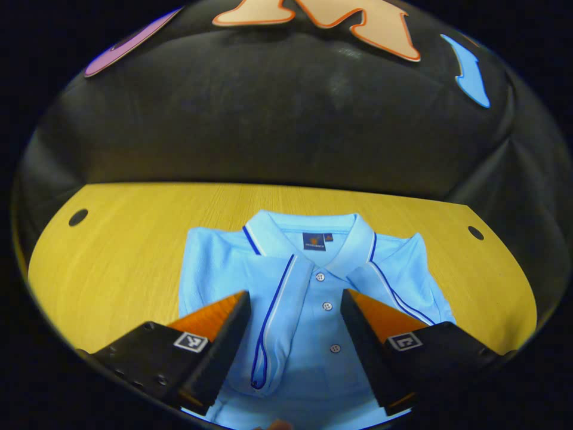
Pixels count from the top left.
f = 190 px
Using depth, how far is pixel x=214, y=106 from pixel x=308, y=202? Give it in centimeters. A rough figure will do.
21cm.
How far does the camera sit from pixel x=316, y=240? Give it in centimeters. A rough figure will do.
22cm.
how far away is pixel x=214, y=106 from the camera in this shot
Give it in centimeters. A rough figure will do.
21cm.
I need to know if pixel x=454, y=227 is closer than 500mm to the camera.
Yep.
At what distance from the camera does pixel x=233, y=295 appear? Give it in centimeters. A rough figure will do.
13cm.
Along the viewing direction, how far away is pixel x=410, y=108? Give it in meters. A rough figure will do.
0.21m.
